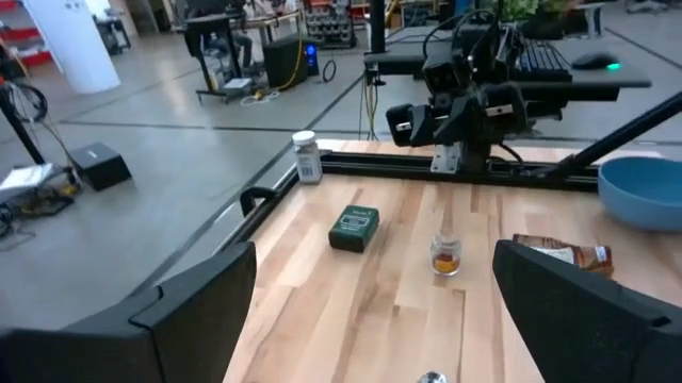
[request] Tell me the sideways offset of the small jar at column 445, row 246 relative to the end effector. Answer in cm.
[reply] 12.4 right
[request] Tell me the along-axis distance from the gripper's tips to the small jar at column 445, row 246. Answer in cm. Number only.
[reply] 31.2
[request] How far forward, along the gripper's axis, is the green box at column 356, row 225 from the tips of the jaws, in cm? Number only.
[reply] 40.6
